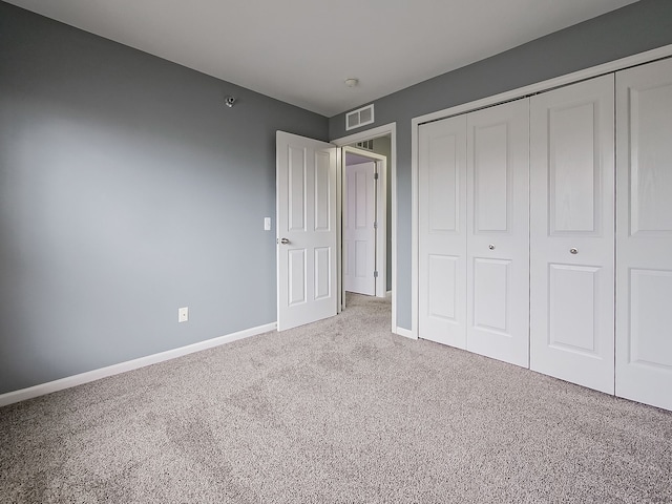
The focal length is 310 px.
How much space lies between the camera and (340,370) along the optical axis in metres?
2.36

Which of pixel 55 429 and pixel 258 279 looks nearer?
pixel 55 429

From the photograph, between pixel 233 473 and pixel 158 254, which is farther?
pixel 158 254

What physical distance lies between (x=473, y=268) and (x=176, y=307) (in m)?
2.53

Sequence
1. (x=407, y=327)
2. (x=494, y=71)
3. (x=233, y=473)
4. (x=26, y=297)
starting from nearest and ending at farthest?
(x=233, y=473) < (x=26, y=297) < (x=494, y=71) < (x=407, y=327)

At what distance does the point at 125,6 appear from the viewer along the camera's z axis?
1926 millimetres

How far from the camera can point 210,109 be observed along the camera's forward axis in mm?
2811

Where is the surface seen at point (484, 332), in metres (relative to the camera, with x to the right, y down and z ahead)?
(1.24, 0.67, 2.60)

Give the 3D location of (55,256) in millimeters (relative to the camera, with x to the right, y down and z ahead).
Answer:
(-1860, 31, 2059)

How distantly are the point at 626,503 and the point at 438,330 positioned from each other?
173 cm

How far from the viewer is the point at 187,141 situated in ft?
8.75

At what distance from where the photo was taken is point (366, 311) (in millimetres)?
4059

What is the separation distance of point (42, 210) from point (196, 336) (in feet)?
4.68

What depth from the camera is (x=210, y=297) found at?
2.84m

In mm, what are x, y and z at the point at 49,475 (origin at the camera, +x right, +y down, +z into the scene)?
(-1244, 970, 1352)

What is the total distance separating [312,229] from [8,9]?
8.77ft

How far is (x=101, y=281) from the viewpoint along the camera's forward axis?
223cm

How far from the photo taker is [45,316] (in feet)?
6.68

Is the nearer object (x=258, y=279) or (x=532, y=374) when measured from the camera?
(x=532, y=374)

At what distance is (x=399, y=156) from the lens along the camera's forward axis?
10.1 feet

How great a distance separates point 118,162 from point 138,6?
39.6 inches

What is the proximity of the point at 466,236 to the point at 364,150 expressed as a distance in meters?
2.38

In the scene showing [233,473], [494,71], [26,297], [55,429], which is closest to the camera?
[233,473]
